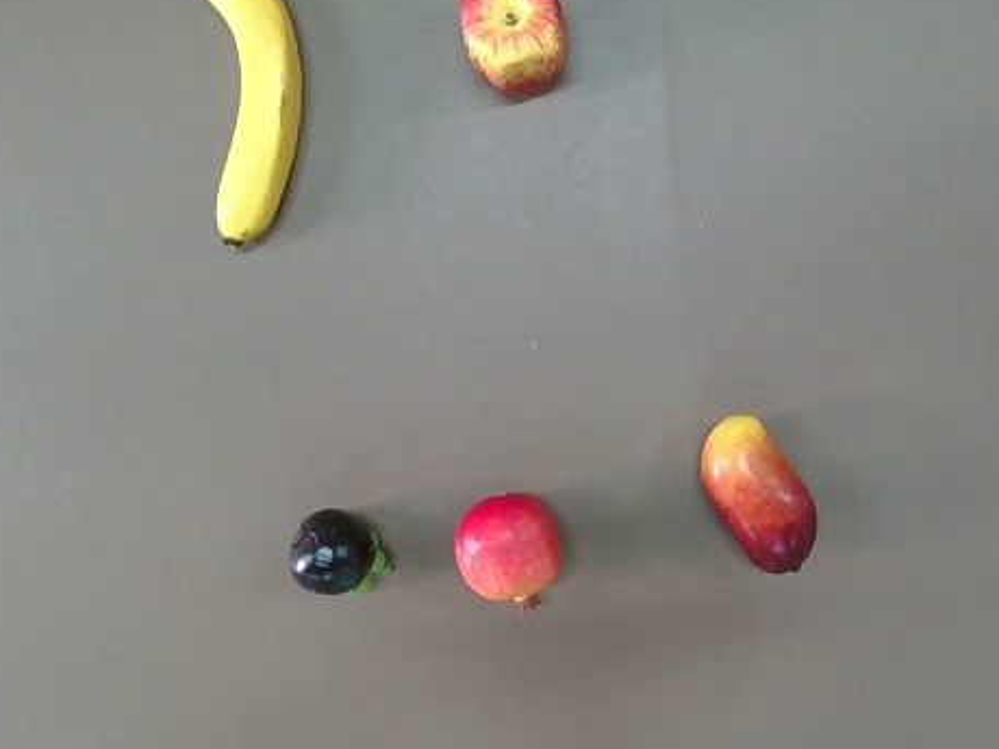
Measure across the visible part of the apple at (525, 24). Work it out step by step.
Actual size ~ 6.4 cm
Endpoints: (465, 45), (562, 12)
Size in pixels = sqrt((562 - 465)**2 + (45 - 12)**2) = 102 px
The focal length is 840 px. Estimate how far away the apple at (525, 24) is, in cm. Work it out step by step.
Depth = focal length * actual size / size in pixels = 840 * 6.4 / 102 = 52.7 cm
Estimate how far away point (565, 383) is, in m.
0.622
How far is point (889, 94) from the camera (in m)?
0.577
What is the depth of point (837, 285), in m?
0.606
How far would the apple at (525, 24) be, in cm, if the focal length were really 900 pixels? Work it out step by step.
Depth = focal length * actual size / size in pixels = 900 * 6.4 / 102 = 56.5 cm
